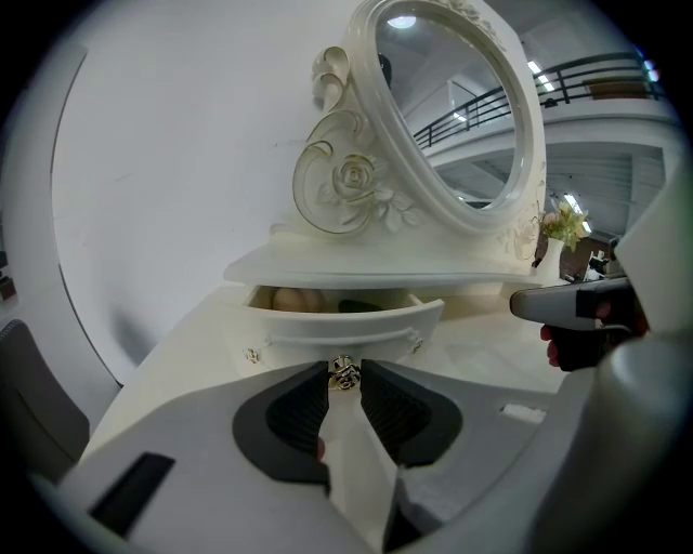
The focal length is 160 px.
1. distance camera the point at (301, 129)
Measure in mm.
The depth is 205 mm.
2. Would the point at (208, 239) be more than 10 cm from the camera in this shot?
yes
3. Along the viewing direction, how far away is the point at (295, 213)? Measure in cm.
Somewhere near 21.1 cm.
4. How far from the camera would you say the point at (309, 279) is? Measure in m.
About 0.115 m from the camera.
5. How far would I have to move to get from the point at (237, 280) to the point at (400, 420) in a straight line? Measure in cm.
They're about 13.9 cm apart.
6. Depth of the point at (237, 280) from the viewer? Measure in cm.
Around 11.4 cm.
